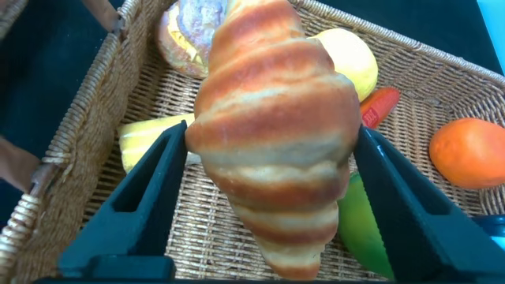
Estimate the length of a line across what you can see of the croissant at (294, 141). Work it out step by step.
Physical size: about 7.3 cm
Edge pixels: (195, 118), (349, 154)
Size in pixels = sqrt((349 - 195)^2 + (154 - 118)^2) = 158 px
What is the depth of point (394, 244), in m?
0.095
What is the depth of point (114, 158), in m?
0.198
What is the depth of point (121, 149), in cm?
18.0
